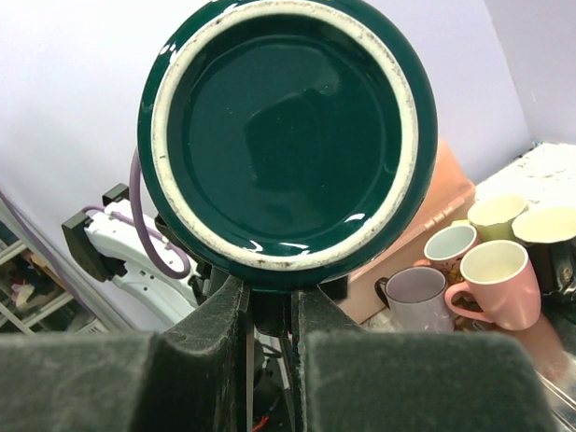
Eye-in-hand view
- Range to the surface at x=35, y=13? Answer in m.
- 0.600 meters.
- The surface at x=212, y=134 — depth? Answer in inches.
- 4.0 inches.
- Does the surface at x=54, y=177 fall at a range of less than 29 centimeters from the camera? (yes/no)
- No.
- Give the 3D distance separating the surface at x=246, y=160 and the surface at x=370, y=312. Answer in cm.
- 60.4 centimeters.
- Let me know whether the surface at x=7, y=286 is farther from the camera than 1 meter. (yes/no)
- Yes.
